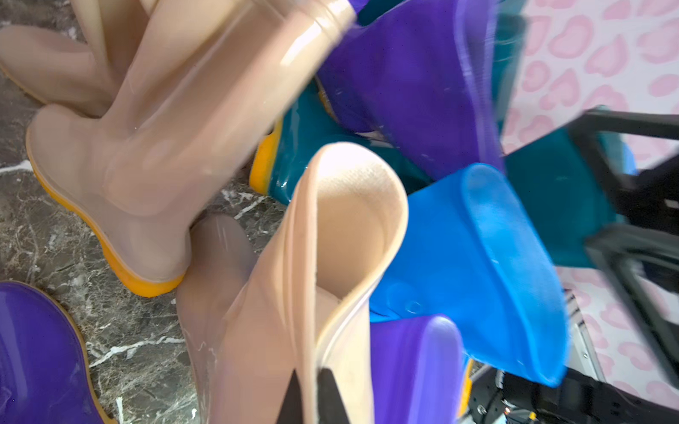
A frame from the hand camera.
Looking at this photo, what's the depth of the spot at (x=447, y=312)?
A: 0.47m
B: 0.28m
B

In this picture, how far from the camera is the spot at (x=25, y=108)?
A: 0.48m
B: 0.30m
B

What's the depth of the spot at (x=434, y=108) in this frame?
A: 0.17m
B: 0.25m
B

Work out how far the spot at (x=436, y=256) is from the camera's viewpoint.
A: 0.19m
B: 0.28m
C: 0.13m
B

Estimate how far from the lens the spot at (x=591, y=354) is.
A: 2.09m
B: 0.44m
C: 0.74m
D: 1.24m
C

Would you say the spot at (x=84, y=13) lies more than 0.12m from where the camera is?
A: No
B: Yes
B

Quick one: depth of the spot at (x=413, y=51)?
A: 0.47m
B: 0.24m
B

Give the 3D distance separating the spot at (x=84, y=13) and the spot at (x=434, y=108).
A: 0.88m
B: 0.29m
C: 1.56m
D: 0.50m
B

